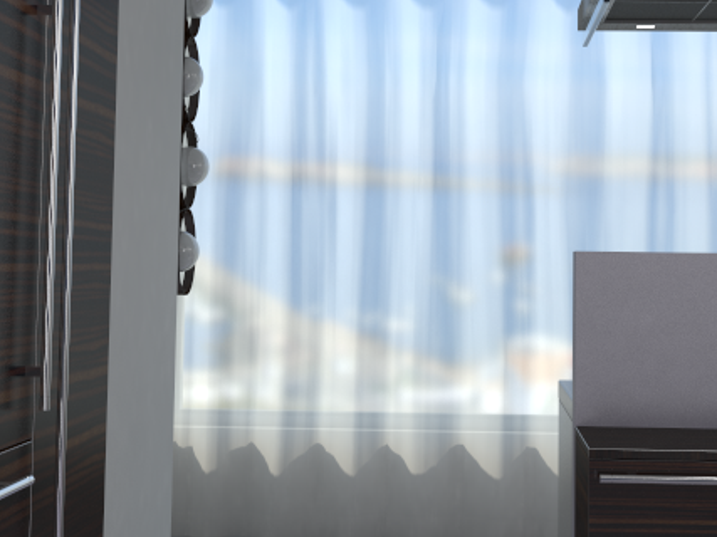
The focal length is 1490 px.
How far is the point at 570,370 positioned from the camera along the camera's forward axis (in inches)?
264

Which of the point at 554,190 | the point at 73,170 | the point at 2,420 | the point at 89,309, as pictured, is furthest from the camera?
the point at 554,190

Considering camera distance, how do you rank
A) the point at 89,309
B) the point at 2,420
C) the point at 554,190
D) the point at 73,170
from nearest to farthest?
the point at 2,420 → the point at 73,170 → the point at 89,309 → the point at 554,190

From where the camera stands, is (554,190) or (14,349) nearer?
(14,349)

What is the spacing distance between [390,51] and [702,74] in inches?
56.5

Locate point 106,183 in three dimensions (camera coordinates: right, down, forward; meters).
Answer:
(-0.60, -0.20, 3.58)

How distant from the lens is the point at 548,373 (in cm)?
677

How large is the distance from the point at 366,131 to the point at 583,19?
2330mm

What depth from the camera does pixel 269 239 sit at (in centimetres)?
688

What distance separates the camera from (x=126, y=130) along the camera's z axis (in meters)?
4.02

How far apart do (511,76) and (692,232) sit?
3.57ft

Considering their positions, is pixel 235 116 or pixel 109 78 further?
pixel 235 116

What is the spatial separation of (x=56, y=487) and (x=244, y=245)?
3848 millimetres

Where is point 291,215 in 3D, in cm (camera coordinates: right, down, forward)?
(-31, -24, 682)

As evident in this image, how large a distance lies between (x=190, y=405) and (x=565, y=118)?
7.08ft

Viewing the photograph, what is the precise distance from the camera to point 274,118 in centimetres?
687

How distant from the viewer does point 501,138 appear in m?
6.76

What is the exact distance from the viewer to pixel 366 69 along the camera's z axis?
6.80 meters

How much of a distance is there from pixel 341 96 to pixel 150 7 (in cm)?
263

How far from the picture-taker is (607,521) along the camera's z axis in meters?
3.36

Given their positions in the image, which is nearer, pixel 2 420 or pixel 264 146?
pixel 2 420

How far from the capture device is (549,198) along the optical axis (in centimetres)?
676

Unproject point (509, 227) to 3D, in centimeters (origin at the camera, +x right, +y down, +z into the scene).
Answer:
(69, -19, 677)
